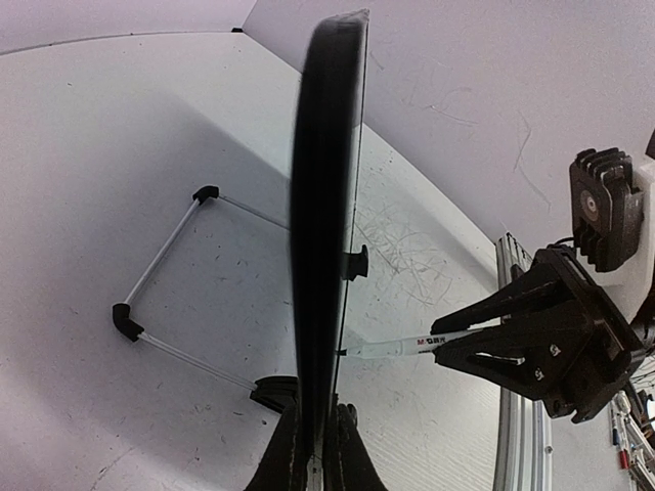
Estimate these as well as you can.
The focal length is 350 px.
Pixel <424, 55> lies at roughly 0.588 meters from the camera.
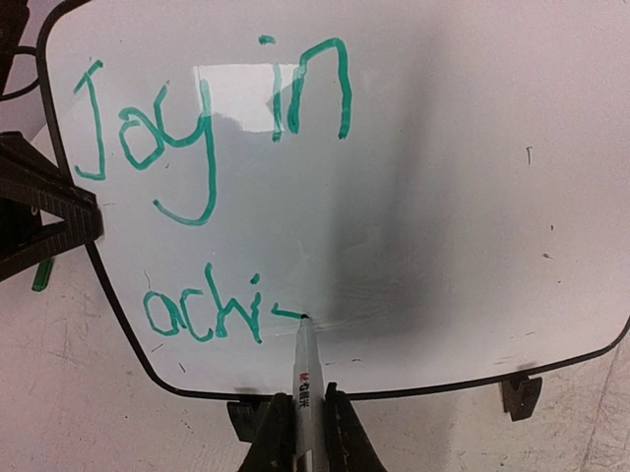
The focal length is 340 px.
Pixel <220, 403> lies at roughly 0.196 meters from the camera.
